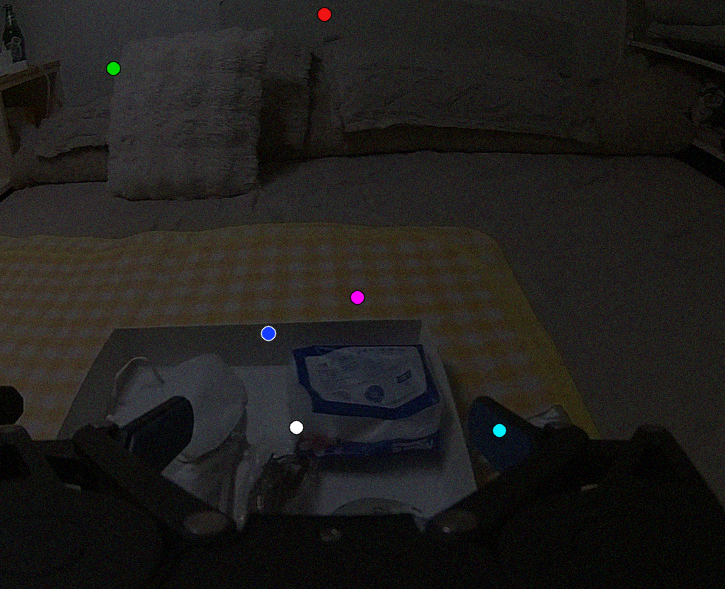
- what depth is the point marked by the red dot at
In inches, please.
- Around 41.4 inches.
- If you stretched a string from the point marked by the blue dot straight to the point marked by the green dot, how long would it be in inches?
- Around 39.8 inches.
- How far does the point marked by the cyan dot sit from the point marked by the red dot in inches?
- Around 50.5 inches.
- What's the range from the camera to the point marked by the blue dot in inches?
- Around 15.7 inches.
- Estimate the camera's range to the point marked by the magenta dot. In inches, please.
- Around 20.2 inches.
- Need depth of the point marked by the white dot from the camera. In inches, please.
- Around 12.6 inches.
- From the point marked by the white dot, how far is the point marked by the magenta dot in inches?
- Around 8.8 inches.
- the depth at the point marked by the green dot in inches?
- Around 35.4 inches.
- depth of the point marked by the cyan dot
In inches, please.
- Around 4.3 inches.
